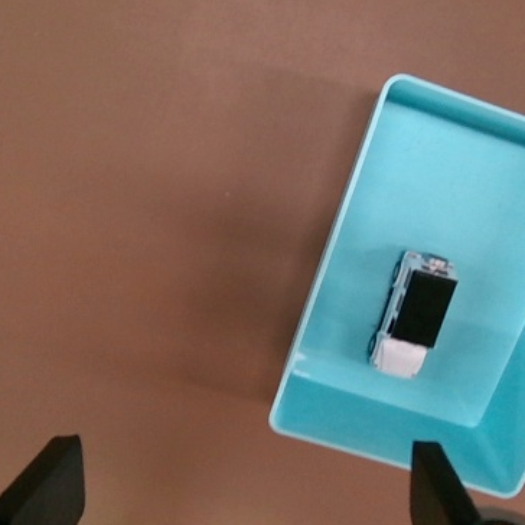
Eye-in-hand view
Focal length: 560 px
Q: Along the direction of approach, how far does the jeep at pixel (416,315) lie ahead of the tips?
(A) 0.35 meters
(B) 0.19 meters
(C) 0.06 meters
(D) 0.10 meters
A: (A) 0.35 meters
Q: State whether the jeep at pixel (416,315) appears left or right of the gripper.
(A) right
(B) left
A: (A) right
